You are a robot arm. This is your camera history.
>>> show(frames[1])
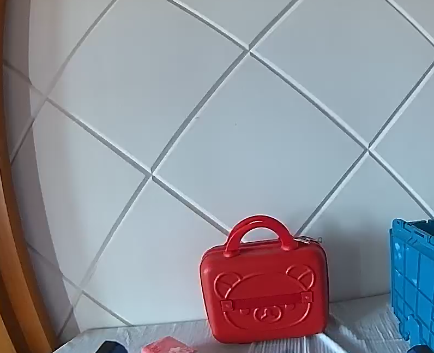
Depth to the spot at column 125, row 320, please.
Roughly 0.941 meters.
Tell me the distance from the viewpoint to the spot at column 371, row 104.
Roughly 0.849 meters.
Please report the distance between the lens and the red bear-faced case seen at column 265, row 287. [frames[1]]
Roughly 0.707 meters.
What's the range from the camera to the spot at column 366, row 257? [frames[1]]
Roughly 0.881 meters.
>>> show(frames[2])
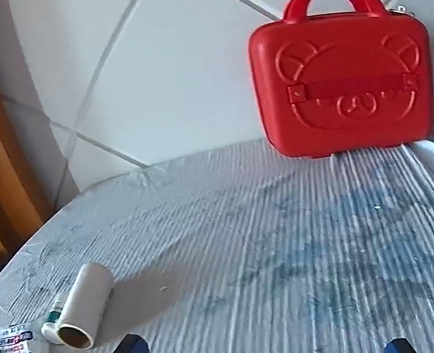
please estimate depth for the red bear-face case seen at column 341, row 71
Roughly 0.465 meters.
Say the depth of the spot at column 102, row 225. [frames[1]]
Roughly 0.919 meters.
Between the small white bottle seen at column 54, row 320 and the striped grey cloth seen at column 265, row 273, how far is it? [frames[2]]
Roughly 0.246 meters.
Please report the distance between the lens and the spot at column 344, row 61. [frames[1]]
Roughly 0.844 meters.
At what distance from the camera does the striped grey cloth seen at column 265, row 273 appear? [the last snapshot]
Roughly 0.343 meters.
